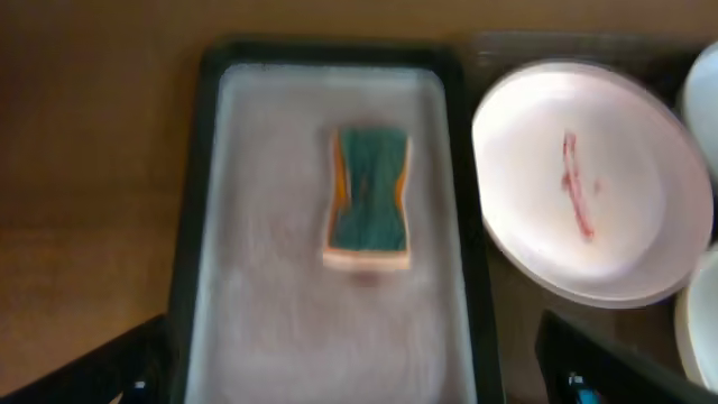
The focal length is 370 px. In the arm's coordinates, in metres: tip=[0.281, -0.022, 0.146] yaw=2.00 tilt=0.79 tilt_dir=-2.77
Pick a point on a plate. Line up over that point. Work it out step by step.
Plate: at (597, 200)
Going straight down, the gripper lands at: (343, 329)
Offset right in the image ≈ 0.195 m
Offset up in the image ≈ 0.098 m
Image right, in the arm's axes = (cos(yaw), sin(yaw)) = (cos(2.00), sin(2.00)) = (-0.416, 0.909)
Image up, in the arm's axes = (-sin(yaw), cos(yaw)) = (-0.909, -0.416)
Move = offset right × image right + offset up × image up = 0.195 × (-0.416, 0.909) + 0.098 × (-0.909, -0.416) = (-0.170, 0.136) m
Goal = tip + move = (0.281, -0.022) + (-0.170, 0.136) = (0.111, 0.114) m
Length of the move = √((-0.170)² + 0.136²) = 0.218 m
Lined up already (within 0.02 m)? 0.218 ≥ 0.02, so no
